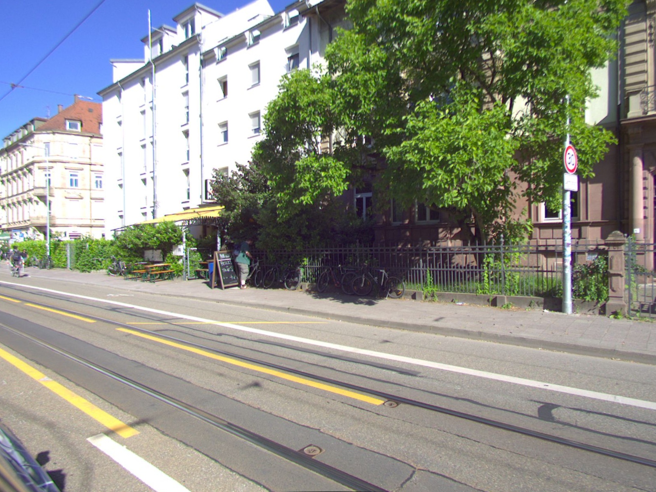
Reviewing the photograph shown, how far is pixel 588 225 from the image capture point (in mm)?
13538

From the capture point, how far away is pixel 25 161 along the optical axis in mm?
55259

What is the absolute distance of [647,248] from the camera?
7.98m

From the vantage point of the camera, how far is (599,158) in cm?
879

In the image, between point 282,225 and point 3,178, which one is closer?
point 282,225

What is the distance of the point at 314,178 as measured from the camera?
10904 millimetres

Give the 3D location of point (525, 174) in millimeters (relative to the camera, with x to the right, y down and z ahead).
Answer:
(4904, -1709, 10024)

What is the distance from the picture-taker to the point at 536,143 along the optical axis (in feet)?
30.3

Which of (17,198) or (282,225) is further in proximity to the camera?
(17,198)

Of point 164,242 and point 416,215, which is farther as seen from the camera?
point 164,242

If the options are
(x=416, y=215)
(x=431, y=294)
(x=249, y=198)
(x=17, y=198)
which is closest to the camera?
(x=431, y=294)

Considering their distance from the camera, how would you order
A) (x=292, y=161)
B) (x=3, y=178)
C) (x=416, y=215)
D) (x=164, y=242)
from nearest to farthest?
1. (x=292, y=161)
2. (x=416, y=215)
3. (x=164, y=242)
4. (x=3, y=178)

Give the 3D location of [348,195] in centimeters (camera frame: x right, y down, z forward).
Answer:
(102, -243, 2006)

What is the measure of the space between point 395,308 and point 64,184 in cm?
5482

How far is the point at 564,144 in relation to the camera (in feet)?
28.6

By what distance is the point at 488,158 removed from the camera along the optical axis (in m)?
7.82

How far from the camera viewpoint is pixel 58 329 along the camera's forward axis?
7752 mm

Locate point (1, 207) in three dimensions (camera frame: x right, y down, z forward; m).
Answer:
(-48.50, -5.59, 61.79)

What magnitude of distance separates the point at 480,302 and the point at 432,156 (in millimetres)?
4007

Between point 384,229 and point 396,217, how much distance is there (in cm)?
96

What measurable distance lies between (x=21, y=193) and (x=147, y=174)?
36511 millimetres

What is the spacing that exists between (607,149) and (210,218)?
16025mm

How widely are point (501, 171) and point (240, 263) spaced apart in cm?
981
